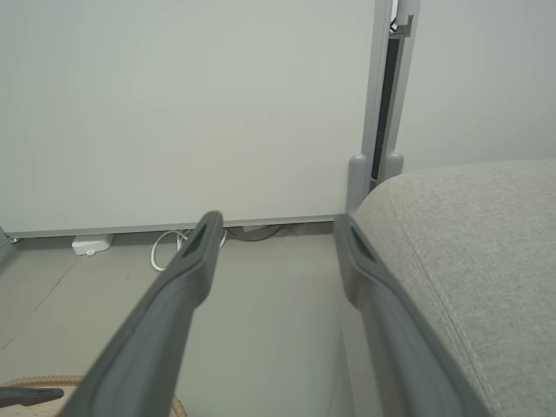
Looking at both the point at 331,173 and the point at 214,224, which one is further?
the point at 331,173

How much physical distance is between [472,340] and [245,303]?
505 mm

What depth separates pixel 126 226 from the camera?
74.3 cm

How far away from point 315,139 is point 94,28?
45.5 cm

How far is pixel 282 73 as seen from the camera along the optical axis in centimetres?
53.2

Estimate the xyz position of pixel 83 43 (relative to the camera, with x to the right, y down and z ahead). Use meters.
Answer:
(-0.353, -0.300, 0.502)

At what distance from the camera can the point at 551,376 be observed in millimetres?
139

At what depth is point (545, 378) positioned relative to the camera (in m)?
0.139

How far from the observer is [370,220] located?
32.5 centimetres

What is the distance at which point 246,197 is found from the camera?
0.692 meters

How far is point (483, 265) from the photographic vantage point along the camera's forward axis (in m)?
0.203

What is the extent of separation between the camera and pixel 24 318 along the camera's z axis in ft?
2.024

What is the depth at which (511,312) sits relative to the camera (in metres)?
0.171

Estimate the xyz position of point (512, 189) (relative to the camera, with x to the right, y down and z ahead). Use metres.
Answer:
(0.229, -0.019, 0.270)

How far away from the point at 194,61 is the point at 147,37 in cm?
8.7

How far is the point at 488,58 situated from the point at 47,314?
105.1 centimetres

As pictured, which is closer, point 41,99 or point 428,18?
point 428,18

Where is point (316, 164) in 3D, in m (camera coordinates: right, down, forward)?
(0.086, -0.099, 0.642)

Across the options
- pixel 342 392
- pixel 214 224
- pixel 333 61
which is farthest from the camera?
pixel 333 61

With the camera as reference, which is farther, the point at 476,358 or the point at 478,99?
the point at 478,99

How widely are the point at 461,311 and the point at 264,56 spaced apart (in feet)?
1.640

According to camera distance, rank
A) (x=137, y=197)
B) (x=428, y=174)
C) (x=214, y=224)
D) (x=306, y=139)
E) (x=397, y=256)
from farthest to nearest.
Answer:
1. (x=137, y=197)
2. (x=306, y=139)
3. (x=428, y=174)
4. (x=397, y=256)
5. (x=214, y=224)

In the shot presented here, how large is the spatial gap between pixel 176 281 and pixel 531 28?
71.2cm
